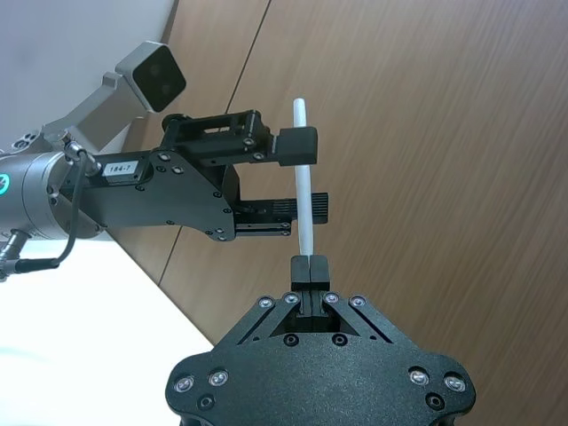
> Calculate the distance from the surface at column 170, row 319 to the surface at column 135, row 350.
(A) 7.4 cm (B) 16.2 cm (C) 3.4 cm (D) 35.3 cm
B
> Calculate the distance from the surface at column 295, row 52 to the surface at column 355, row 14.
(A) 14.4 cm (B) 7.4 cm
A
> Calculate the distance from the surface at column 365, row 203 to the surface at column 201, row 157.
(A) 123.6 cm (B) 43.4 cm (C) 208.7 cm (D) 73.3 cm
B
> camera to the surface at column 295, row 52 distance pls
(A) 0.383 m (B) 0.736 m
B
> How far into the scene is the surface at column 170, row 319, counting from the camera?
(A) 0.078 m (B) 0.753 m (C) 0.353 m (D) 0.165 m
B
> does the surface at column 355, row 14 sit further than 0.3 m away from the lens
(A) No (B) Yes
B
